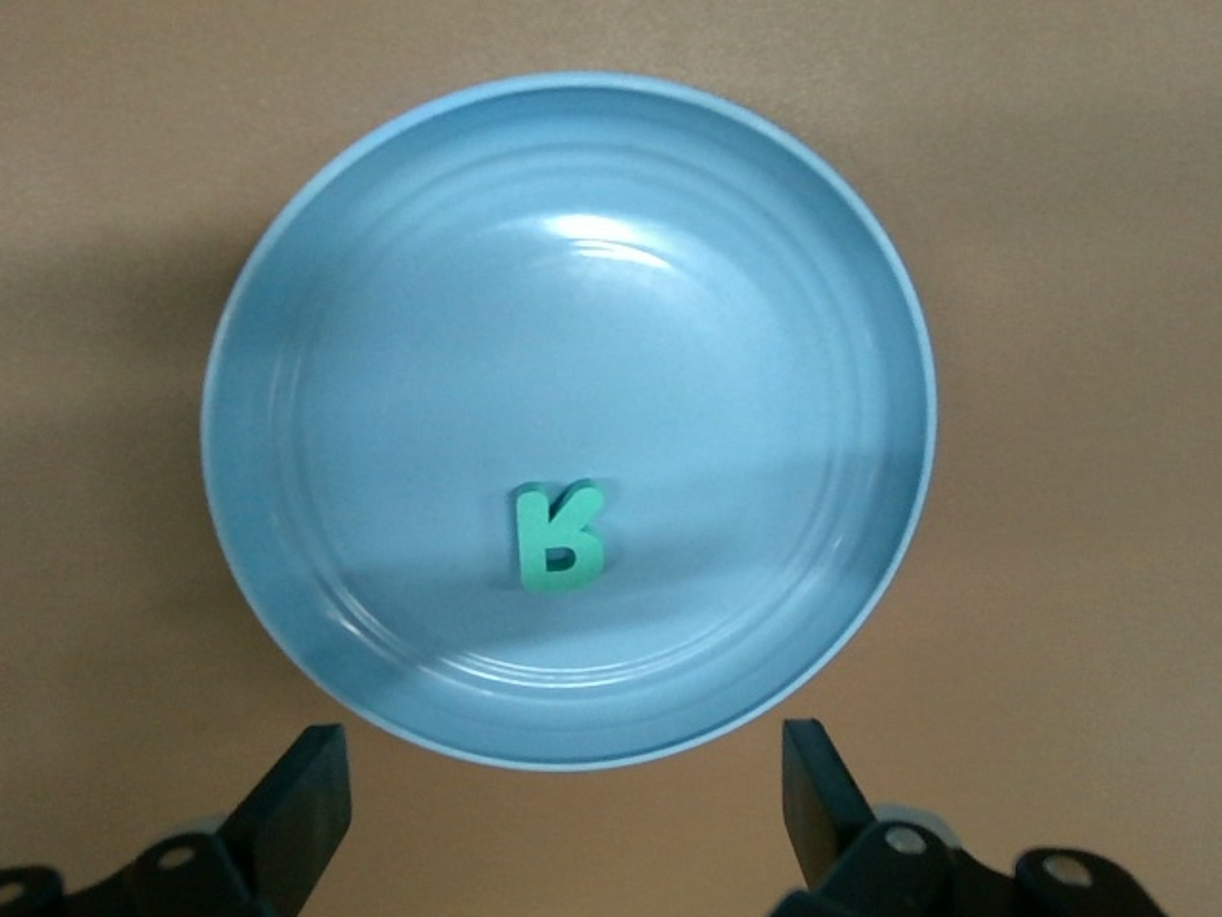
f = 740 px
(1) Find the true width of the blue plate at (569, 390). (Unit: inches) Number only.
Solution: 7.6
